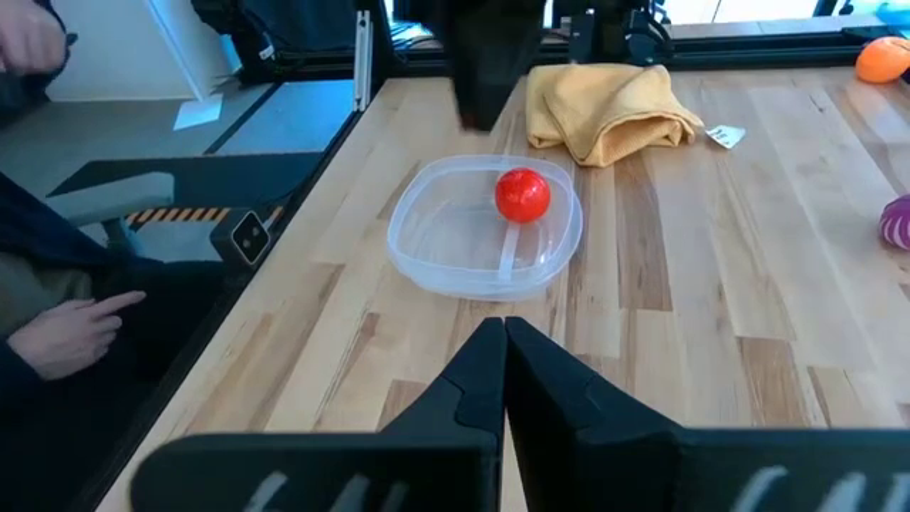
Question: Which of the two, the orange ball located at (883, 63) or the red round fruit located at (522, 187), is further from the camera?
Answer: The orange ball is the farther one.

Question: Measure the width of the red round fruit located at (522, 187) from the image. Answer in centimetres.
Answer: Best guess: 5.4 cm.

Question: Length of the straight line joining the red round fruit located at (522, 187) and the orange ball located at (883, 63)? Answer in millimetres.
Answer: About 537 mm.

